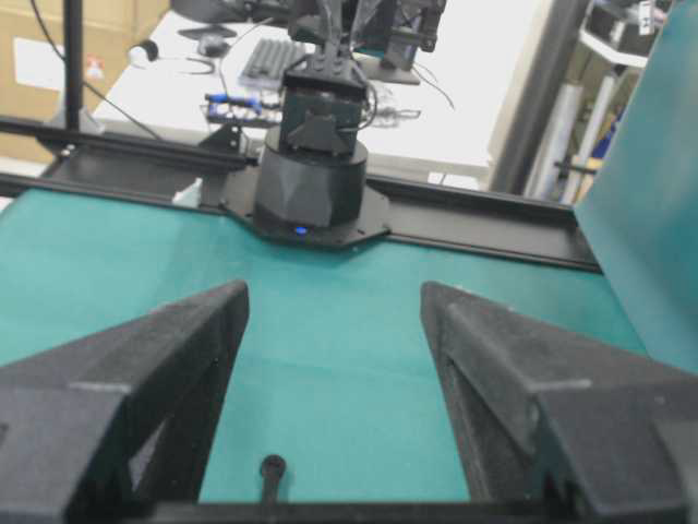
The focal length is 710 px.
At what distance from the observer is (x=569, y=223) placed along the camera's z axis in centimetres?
101.0

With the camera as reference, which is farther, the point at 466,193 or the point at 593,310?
the point at 466,193

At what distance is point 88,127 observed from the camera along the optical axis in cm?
100.7

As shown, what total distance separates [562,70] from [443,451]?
2.46 metres

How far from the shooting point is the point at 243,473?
0.53 meters

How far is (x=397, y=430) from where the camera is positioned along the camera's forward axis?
59.7 centimetres

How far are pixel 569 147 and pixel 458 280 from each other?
233.3 centimetres

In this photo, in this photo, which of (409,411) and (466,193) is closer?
(409,411)

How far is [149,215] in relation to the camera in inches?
34.02

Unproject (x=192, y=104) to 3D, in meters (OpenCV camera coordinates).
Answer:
(-0.287, -0.317, 1.319)

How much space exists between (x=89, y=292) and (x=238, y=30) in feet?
4.46

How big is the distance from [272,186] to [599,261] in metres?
0.42

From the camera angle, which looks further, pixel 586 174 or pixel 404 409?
pixel 586 174

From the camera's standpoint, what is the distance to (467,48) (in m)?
2.62

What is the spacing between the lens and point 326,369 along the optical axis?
65.4cm

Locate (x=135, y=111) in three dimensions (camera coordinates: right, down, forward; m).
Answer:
(-0.371, -0.286, 1.246)

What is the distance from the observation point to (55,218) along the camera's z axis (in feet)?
2.71

